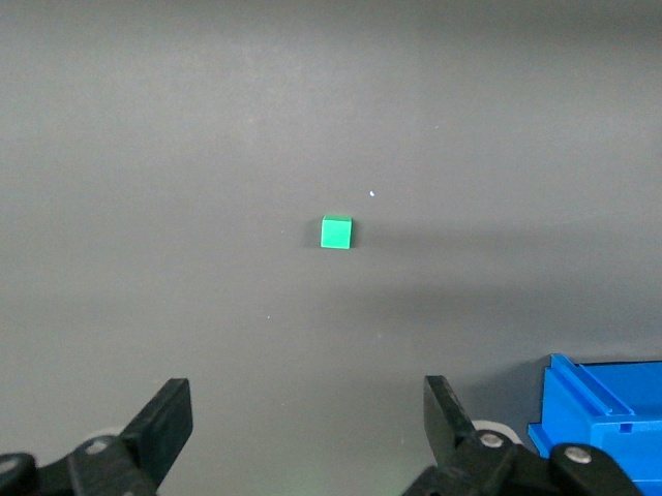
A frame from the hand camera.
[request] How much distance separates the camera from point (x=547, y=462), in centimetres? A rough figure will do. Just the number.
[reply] 10
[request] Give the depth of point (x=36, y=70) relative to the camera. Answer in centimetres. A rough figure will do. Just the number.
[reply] 49
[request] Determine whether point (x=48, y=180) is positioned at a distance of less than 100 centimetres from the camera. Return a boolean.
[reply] True
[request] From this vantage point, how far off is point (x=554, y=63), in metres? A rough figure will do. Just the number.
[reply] 0.48
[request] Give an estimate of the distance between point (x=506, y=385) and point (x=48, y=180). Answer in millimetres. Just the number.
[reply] 699
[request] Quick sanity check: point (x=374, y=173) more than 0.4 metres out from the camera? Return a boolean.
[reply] True
